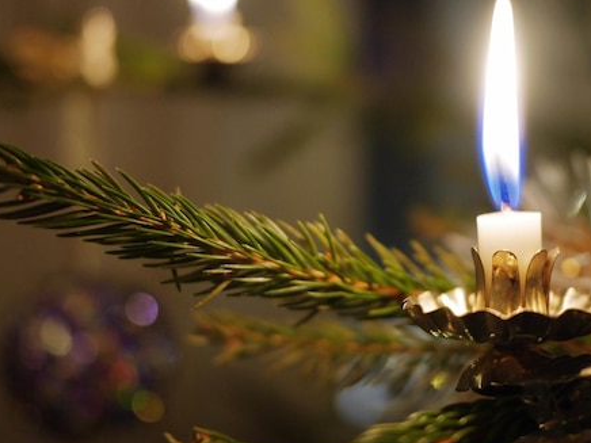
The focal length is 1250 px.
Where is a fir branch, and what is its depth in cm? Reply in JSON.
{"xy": [336, 348], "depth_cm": 29.8}
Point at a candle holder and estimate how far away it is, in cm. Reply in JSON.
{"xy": [518, 325], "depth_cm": 22.5}
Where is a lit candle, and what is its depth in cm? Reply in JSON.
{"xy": [504, 153], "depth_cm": 25.9}
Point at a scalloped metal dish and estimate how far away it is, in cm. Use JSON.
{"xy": [513, 324], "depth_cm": 22.5}
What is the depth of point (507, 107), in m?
0.26
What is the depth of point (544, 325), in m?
0.23
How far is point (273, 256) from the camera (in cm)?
24.8
